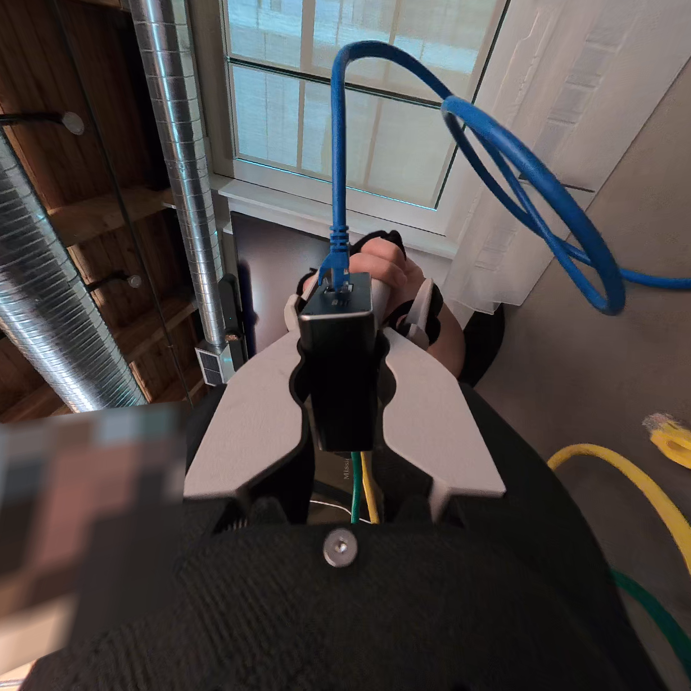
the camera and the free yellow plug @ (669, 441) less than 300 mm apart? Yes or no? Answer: yes
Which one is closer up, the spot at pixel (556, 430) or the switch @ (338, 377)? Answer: The switch @ (338, 377) is the nearer one.
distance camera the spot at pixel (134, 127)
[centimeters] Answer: Roughly 250.3 cm from the viewpoint.
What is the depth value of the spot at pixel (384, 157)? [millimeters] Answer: I'd estimate 2543 mm.
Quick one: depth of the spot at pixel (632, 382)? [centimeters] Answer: It's roughly 18.0 cm from the lens.
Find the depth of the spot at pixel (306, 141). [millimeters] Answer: Around 2650 mm.
